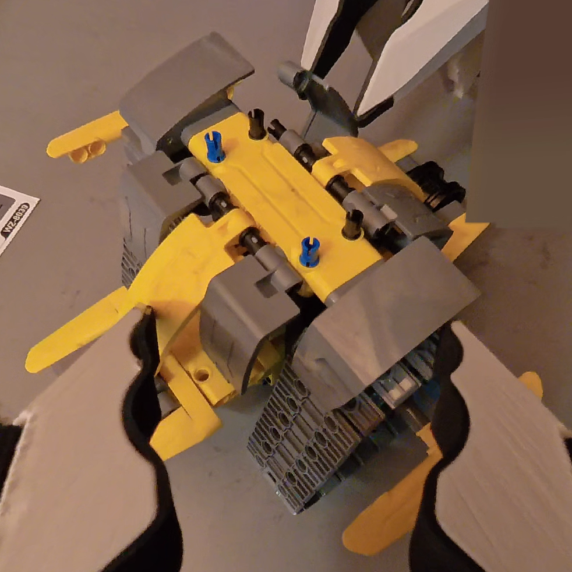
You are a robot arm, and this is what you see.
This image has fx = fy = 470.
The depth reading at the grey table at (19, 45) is 38.3 centimeters.
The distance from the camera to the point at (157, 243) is 15.8 centimeters.
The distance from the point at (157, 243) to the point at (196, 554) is 14.5 centimeters.
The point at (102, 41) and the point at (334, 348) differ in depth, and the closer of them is the point at (334, 348).
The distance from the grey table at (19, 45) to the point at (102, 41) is 5.9 centimeters.
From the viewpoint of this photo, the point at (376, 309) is 12.7 centimeters away.
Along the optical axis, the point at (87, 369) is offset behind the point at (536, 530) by 4.1 centimeters.
